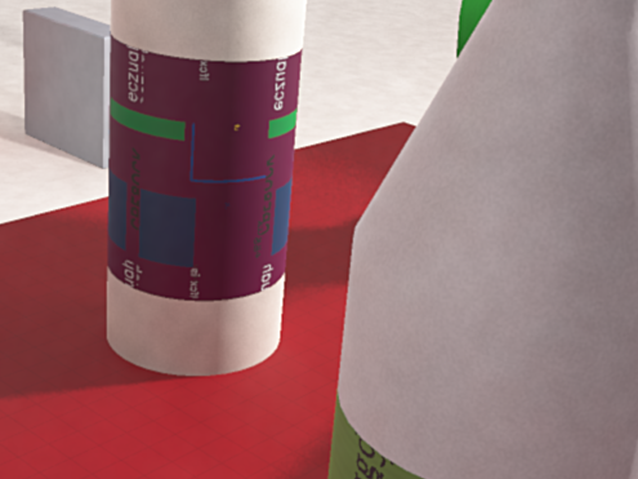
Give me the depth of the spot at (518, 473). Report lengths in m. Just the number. 0.207
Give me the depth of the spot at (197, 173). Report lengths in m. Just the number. 0.500
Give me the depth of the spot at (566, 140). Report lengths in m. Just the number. 0.196
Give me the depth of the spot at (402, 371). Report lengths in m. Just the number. 0.212
